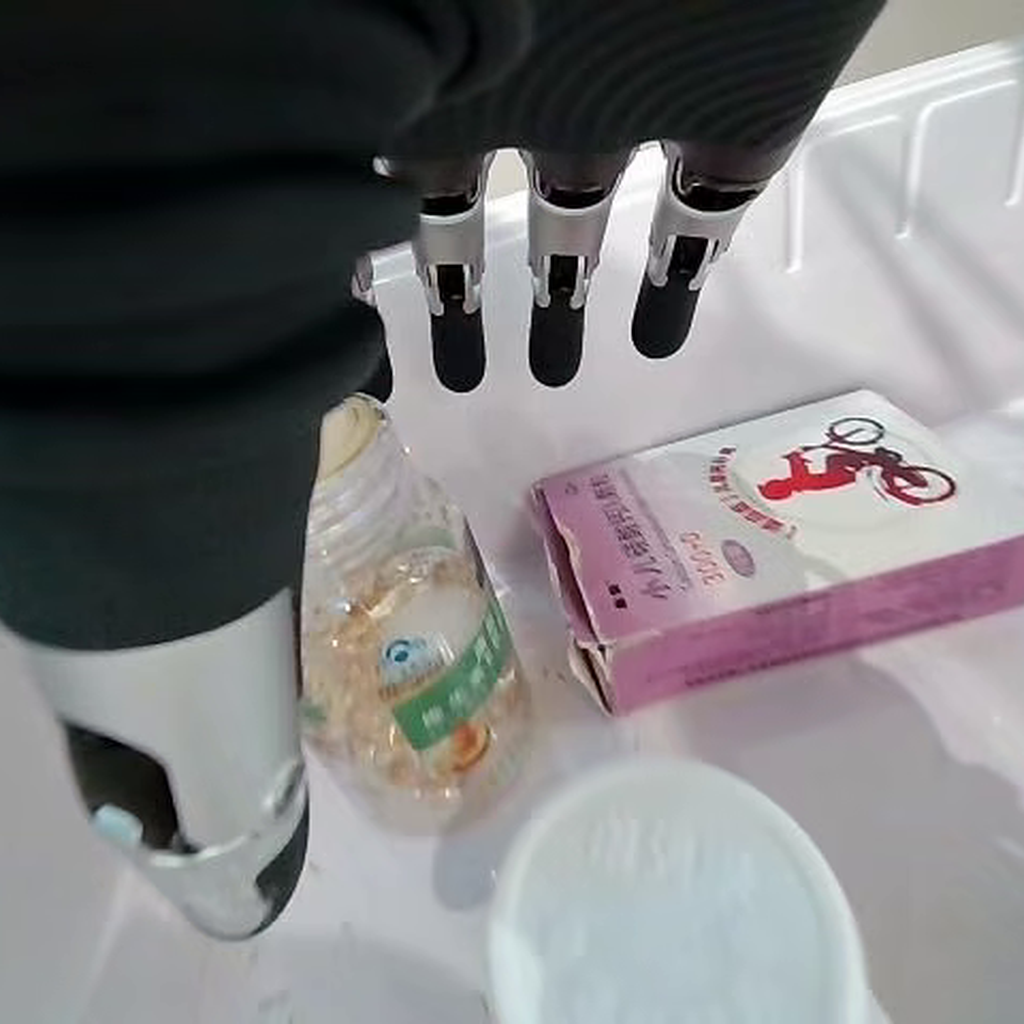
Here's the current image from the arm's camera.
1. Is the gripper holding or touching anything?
The hand is positioned close around the clear bottle, but it is not clear from this view whether it has a firm grip on it.
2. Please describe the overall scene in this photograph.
A robotic hand with a black covering and silver and black fingers reaches over a white surface with a raised, ribbed wall. Below it are a clear bottle with a green label band, a pink and white box bearing a red cyclist design, and an object with a round white top.
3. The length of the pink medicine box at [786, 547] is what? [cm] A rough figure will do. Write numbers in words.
Eleven centimetres.
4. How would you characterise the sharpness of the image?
The image is somewhat soft, and much of the small printed text is difficult to read.
